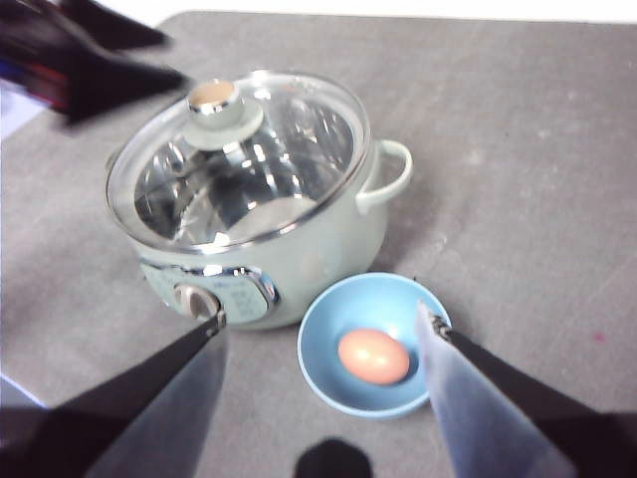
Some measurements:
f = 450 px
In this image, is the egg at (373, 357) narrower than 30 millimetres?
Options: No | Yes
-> No
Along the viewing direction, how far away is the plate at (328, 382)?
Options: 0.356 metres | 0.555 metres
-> 0.356 metres
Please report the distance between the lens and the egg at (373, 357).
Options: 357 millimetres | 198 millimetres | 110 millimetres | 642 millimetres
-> 357 millimetres
